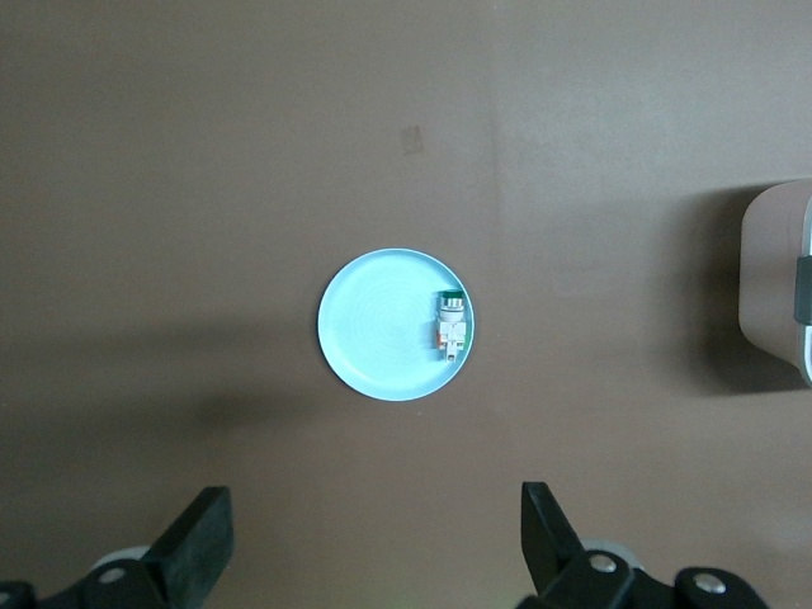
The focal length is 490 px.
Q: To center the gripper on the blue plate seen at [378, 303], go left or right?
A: left
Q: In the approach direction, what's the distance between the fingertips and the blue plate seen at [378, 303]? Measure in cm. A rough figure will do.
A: 43
